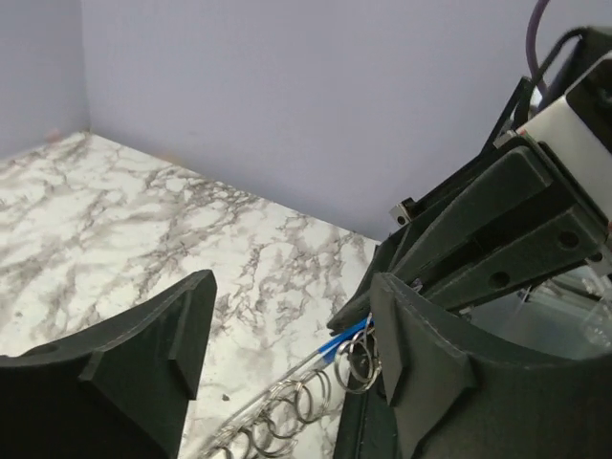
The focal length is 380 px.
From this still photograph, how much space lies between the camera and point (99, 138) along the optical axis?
842 millimetres

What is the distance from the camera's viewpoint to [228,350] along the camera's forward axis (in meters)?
0.497

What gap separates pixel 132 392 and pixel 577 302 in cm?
97.1

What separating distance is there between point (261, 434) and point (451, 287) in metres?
0.340

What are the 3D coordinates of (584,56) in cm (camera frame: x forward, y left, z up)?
(20.1, -14.9, 9.6)

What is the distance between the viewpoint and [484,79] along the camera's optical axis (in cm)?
63.1

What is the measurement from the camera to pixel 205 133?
0.812 meters

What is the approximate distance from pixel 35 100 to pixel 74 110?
0.099 meters

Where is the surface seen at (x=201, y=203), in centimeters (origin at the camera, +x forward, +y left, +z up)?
(74.6, 21.5, 6.2)

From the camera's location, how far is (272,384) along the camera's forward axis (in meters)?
0.474

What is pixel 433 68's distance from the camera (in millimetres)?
641

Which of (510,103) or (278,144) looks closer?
(510,103)

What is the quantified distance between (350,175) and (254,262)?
280 millimetres

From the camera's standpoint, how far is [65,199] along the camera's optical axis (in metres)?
0.648

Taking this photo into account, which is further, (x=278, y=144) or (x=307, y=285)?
(x=278, y=144)

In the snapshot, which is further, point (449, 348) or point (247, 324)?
point (247, 324)

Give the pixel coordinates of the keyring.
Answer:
[278,387]

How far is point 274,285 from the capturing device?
619mm
